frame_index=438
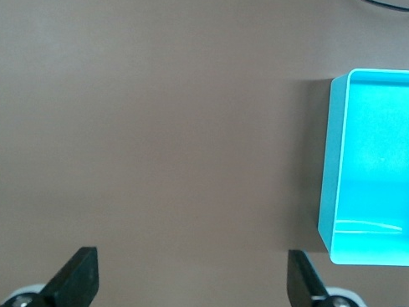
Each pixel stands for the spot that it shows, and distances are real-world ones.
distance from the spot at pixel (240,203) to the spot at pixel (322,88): 26.3cm
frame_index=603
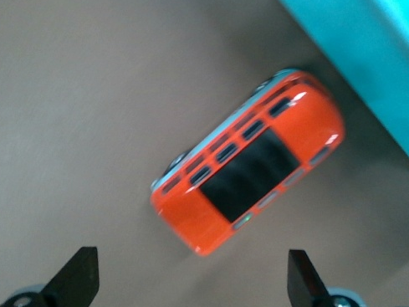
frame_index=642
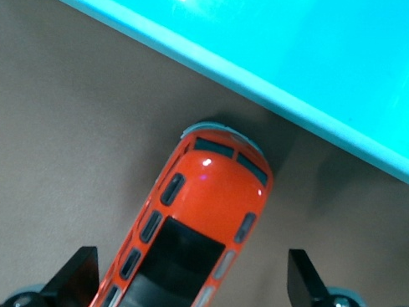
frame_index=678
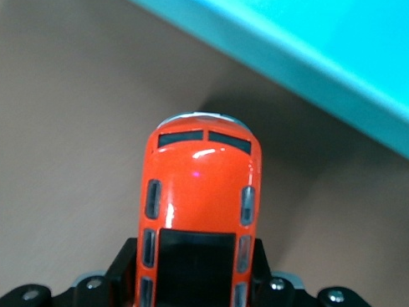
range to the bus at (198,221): 11.9cm
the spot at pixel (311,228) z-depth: 20.6cm
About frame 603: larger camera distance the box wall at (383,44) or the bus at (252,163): the bus
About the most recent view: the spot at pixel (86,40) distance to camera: 19.4cm
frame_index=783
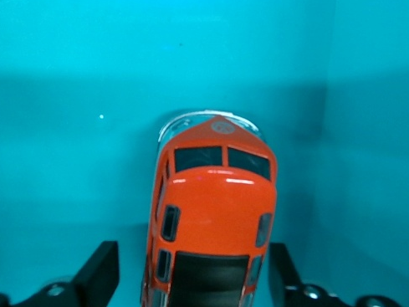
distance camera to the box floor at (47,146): 15.9cm
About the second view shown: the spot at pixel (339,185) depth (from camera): 23.1cm
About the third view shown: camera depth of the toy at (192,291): 13.8cm
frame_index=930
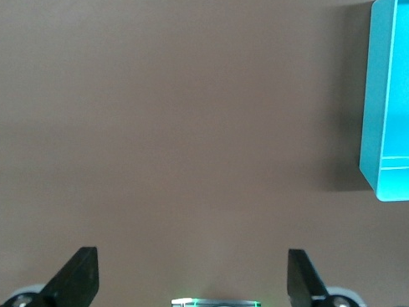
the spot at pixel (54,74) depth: 58.0cm
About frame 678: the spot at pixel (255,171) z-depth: 12.3cm
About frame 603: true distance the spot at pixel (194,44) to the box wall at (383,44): 11.4cm
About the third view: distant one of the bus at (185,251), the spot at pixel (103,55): the spot at pixel (103,55)
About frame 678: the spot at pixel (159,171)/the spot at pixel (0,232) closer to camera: the spot at pixel (159,171)
